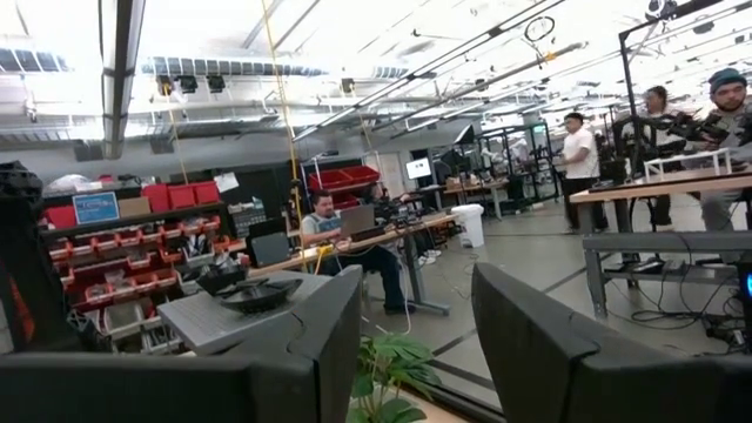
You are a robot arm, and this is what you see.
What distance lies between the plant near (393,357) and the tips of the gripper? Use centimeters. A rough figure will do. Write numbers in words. twenty-eight centimetres
